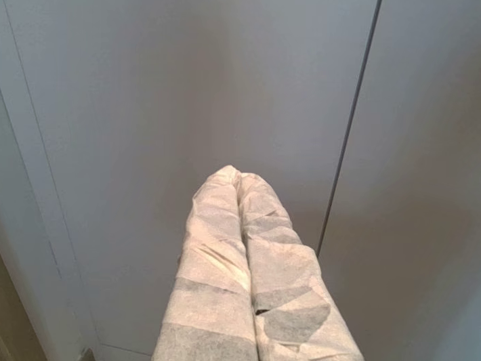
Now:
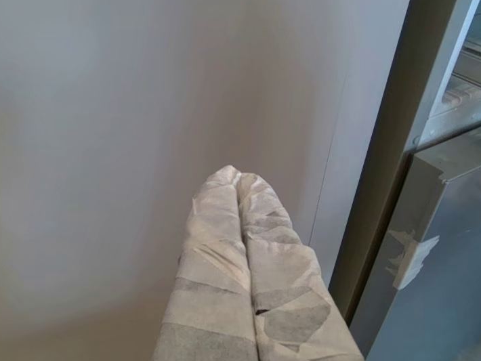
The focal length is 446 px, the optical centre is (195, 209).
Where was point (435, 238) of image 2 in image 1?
out of view
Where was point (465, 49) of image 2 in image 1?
out of view
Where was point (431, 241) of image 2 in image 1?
out of view
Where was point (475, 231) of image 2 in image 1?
out of view
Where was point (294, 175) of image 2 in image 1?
out of view
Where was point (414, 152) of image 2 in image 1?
out of view
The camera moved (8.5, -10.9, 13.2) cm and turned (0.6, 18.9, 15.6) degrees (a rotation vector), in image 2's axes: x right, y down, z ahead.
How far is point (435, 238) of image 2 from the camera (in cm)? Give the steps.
Match in image 1: out of view, so can't triangulate
Depth by eye ≈ 57.0 cm
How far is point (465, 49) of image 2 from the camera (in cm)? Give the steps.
Match in image 1: out of view, so can't triangulate
Depth by eye ≈ 49.9 cm
